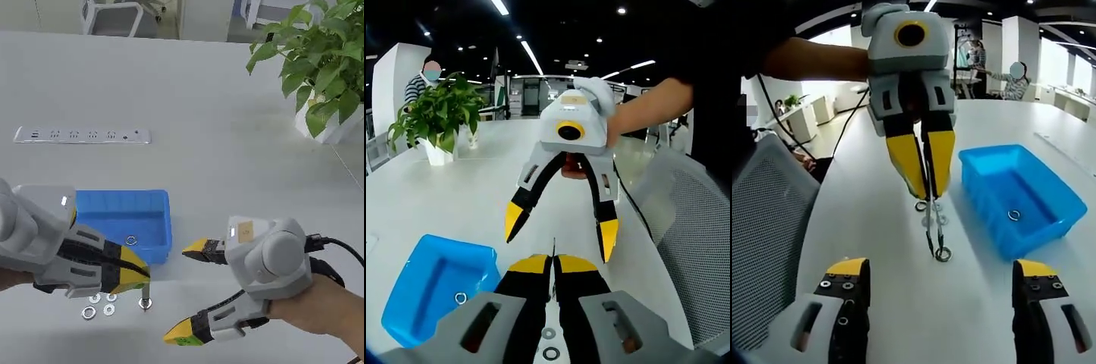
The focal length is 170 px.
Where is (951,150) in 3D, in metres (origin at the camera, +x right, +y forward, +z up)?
(0.026, 0.117, 0.023)

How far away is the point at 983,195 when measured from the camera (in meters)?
0.189

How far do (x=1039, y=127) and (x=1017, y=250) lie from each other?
52.4 cm

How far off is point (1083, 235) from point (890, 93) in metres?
0.302

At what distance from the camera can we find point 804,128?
2715mm

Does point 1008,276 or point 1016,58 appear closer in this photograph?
point 1008,276

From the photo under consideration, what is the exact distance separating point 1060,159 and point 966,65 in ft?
5.790

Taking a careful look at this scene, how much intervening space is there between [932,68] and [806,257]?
279 millimetres

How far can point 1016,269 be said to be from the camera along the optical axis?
116 millimetres

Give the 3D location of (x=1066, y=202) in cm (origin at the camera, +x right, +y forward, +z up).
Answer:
(19.7, 15.5, -2.7)

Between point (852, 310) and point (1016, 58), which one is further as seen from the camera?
point (1016, 58)

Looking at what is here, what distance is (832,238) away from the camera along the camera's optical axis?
0.692 feet

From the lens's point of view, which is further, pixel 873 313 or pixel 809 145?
pixel 809 145

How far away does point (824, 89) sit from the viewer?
342.5 centimetres

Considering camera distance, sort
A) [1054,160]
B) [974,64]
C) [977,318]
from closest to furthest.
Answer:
[977,318] < [1054,160] < [974,64]

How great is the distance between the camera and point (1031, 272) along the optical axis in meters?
0.097

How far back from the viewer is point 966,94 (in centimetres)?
210.4

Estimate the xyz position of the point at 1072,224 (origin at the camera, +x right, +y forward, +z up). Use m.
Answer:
(0.171, 0.122, -0.047)

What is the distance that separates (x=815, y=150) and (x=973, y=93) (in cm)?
258.4

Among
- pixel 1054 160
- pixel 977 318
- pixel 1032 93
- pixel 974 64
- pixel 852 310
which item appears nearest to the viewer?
pixel 852 310

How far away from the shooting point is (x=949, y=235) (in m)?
0.195

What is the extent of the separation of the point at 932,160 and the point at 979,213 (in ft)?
0.433

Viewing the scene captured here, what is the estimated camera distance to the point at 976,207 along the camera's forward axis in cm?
21.9
